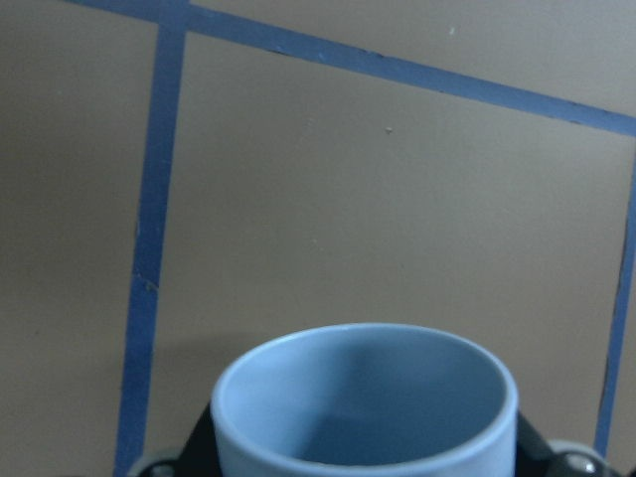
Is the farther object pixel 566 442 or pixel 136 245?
pixel 566 442

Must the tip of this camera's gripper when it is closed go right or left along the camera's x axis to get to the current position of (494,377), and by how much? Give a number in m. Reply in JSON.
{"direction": "right", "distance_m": 0.045}

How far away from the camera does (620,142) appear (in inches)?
9.34

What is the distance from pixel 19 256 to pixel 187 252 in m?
0.056

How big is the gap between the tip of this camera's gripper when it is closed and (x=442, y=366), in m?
0.034

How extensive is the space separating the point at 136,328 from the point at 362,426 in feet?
0.293

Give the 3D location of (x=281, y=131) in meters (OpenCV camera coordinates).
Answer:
(-0.015, -0.043, 0.183)

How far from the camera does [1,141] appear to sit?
15.4cm

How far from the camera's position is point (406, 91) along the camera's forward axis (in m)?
0.199

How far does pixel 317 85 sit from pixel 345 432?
131 millimetres

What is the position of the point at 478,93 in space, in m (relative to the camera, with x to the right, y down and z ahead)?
(0.072, -0.066, 0.209)

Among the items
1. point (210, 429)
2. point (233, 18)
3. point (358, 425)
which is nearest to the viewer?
point (210, 429)

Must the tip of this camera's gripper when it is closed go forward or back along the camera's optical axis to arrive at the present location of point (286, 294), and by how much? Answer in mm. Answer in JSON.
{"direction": "forward", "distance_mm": 28}

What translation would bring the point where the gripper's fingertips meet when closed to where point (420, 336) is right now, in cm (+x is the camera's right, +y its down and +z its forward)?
(2.3, -2.4, 0.1)

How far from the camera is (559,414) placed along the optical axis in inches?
9.38

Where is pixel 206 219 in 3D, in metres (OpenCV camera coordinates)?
(-0.043, -0.008, 0.177)

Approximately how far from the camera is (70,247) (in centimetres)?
16.3

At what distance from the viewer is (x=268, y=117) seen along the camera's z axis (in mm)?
181

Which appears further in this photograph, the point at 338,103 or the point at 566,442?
the point at 566,442

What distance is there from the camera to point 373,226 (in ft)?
0.651

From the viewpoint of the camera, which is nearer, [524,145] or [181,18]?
[181,18]

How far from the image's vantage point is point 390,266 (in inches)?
7.96

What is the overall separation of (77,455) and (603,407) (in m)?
0.255

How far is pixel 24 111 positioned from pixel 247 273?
3.76 inches

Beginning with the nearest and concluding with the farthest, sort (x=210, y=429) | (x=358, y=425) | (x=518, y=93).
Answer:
1. (x=210, y=429)
2. (x=358, y=425)
3. (x=518, y=93)

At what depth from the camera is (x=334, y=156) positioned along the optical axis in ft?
0.626

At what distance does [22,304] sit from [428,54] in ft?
0.614
